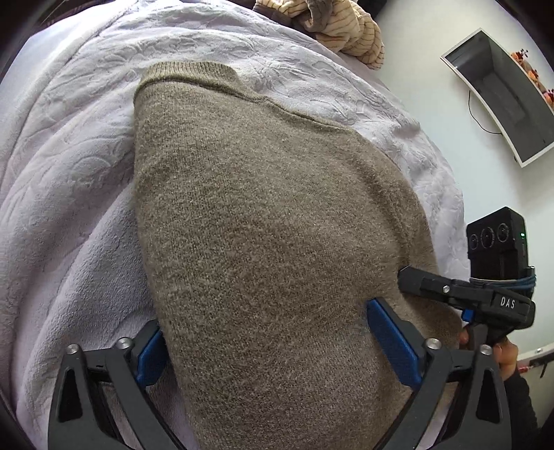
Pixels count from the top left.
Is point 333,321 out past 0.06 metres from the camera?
Yes

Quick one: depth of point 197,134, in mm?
It's 70 millimetres away.

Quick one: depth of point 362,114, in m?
It's 0.228 metres away.

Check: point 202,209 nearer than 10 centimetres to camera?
Yes

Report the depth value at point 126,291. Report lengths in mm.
It's roughly 72 millimetres from the lens.

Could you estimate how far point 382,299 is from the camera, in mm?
Estimated at 96 millimetres.

